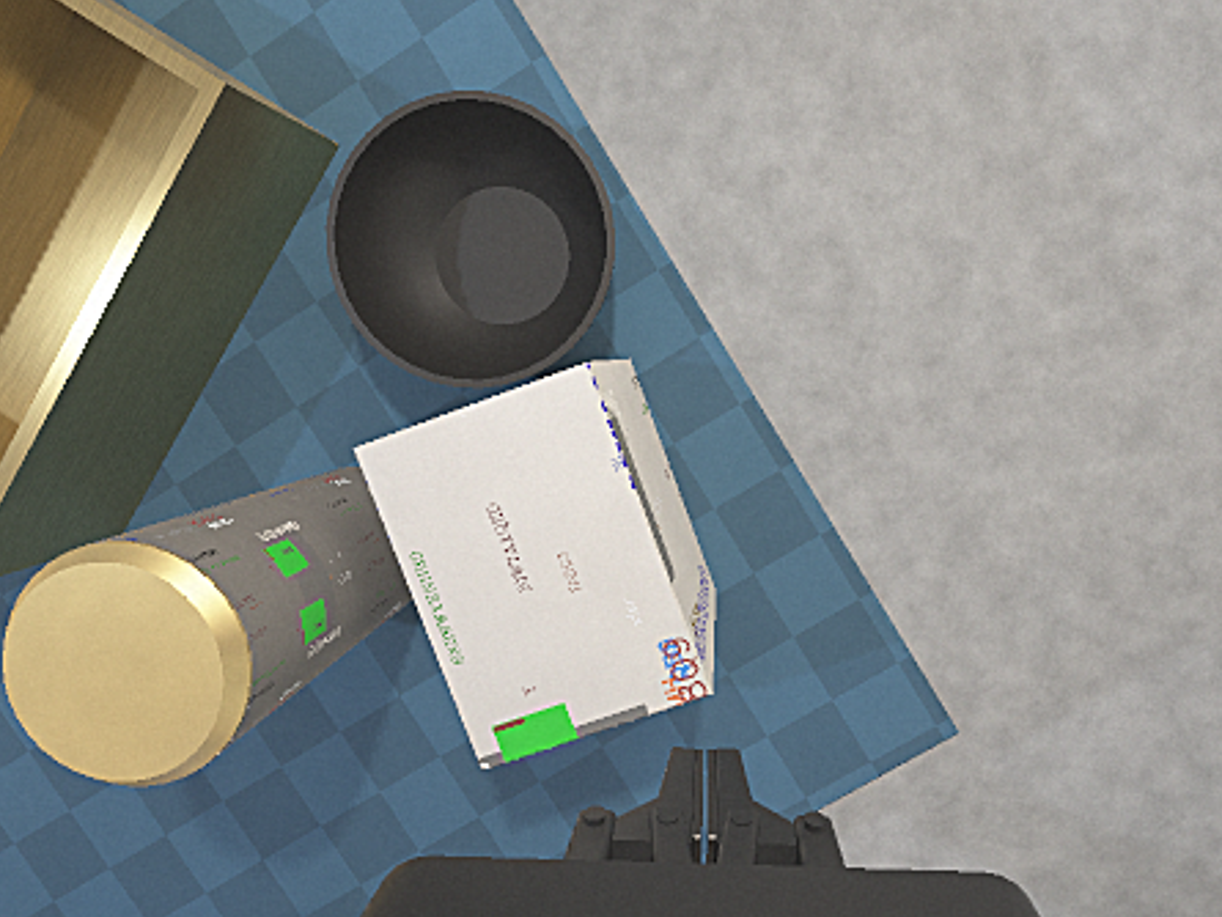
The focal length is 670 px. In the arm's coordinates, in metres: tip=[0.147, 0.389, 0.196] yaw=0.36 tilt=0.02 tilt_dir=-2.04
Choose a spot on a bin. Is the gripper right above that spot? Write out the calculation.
Bin: at (163, 270)
Going straight down, the gripper lands at: (712, 593)
Offset right in the picture ~ -0.193 m
Offset up in the picture ~ 0.129 m
Picture right, in the arm's axes = (cos(yaw), sin(yaw)) = (cos(0.36), sin(0.36)) = (0.936, 0.352)
Picture up, in the arm's axes = (-sin(yaw), cos(yaw)) = (-0.352, 0.936)
Move = offset right * picture right + offset up * picture up = -0.193 * (0.936, 0.352) + 0.129 * (-0.352, 0.936) = (-0.226, 0.053) m
New position = tip + move = (0.147, 0.389) + (-0.226, 0.053) = (-0.079, 0.442) m
Length of the move = sqrt((-0.226)**2 + 0.053**2) = 0.232 m
Lined up (within 0.02 m)? 0.232 >= 0.02, so no
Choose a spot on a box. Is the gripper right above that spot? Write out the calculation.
Box: at (550, 558)
Going straight down, the gripper lands at: (712, 593)
Offset right in the picture ~ -0.047 m
Offset up in the picture ~ 0.042 m
Picture right, in the arm's axes = (cos(yaw), sin(yaw)) = (cos(0.36), sin(0.36)) = (0.936, 0.352)
Picture up, in the arm's axes = (-sin(yaw), cos(yaw)) = (-0.352, 0.936)
Move = offset right * picture right + offset up * picture up = -0.047 * (0.936, 0.352) + 0.042 * (-0.352, 0.936) = (-0.059, 0.023) m
New position = tip + move = (0.147, 0.389) + (-0.059, 0.023) = (0.088, 0.412) m
Length of the move = sqrt((-0.059)**2 + 0.023**2) = 0.063 m
Lined up (within 0.02 m)? 0.063 >= 0.02, so no
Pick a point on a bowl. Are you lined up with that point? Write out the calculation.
Bowl: at (470, 240)
Going straight down, the gripper lands at: (712, 593)
Offset right in the picture ~ -0.101 m
Offset up in the picture ~ 0.148 m
Picture right, in the arm's axes = (cos(yaw), sin(yaw)) = (cos(0.36), sin(0.36)) = (0.936, 0.352)
Picture up, in the arm's axes = (-sin(yaw), cos(yaw)) = (-0.352, 0.936)
Move = offset right * picture right + offset up * picture up = -0.101 * (0.936, 0.352) + 0.148 * (-0.352, 0.936) = (-0.147, 0.103) m
New position = tip + move = (0.147, 0.389) + (-0.147, 0.103) = (0.000, 0.492) m
Length of the move = sqrt((-0.147)**2 + 0.103**2) = 0.179 m
Lined up (within 0.02 m)? 0.179 >= 0.02, so no
